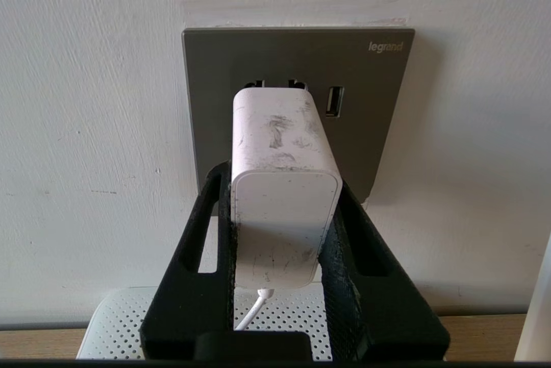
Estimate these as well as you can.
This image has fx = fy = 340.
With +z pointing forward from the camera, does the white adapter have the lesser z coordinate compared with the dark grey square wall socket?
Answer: yes
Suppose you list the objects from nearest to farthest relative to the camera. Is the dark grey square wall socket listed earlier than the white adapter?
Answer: no
